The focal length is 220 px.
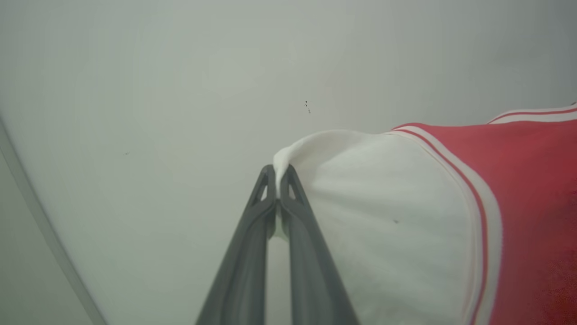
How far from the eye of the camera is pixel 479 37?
24.95 inches

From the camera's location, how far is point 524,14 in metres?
0.62

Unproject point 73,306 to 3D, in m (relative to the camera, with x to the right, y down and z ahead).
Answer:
(-0.536, 0.378, 0.514)

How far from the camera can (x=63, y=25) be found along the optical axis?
1.534ft

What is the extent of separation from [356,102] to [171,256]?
0.68 m

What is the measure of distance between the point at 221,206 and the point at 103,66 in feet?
1.45

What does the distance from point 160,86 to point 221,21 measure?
0.807 ft

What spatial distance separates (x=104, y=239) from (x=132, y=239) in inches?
3.13

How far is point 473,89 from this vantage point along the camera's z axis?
0.64 metres

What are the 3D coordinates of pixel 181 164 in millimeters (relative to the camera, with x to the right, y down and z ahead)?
(-290, 25, 605)

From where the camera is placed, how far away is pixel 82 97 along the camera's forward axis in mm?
494

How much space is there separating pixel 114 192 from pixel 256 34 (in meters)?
0.59

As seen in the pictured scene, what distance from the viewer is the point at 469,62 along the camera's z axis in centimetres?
63.6

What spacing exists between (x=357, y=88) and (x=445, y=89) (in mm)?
267

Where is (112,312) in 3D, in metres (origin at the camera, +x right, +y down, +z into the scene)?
(-0.509, 0.459, 0.611)

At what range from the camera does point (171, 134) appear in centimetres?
60.3

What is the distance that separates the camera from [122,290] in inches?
23.96

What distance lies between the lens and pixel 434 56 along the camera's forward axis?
0.63 meters
